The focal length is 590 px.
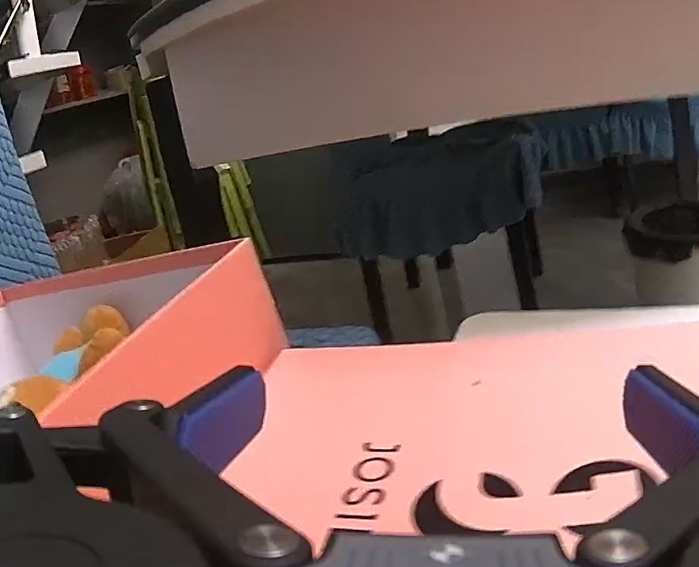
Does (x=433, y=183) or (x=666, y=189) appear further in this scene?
(x=666, y=189)

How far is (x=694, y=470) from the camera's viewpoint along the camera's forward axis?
6.6 cm

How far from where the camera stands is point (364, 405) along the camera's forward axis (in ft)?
1.132

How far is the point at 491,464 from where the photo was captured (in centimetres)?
27.0

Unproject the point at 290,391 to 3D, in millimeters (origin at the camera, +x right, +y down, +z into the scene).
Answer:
(-38, 69, 375)

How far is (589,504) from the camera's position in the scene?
227 mm

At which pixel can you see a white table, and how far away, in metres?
(481, 39), 0.487 metres

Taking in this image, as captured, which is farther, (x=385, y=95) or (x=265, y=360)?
(x=385, y=95)

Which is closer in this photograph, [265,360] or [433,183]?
[265,360]

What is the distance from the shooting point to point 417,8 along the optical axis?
19.31 inches

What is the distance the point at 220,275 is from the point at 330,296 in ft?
4.502

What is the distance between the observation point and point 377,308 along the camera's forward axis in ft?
4.542

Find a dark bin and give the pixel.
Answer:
(687,228)

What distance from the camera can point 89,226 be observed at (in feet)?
5.006

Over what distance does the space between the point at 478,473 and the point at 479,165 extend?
3.069 feet

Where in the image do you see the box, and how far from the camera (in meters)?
(180, 323), 0.335 meters

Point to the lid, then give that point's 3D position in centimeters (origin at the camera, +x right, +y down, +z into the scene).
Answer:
[497,402], at (8.0, 6.7, 31.5)

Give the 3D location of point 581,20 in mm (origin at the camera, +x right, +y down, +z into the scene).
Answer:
(197, -229, 448)

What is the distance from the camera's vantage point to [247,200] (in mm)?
1921

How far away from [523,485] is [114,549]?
22.9cm

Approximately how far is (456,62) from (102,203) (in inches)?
84.08
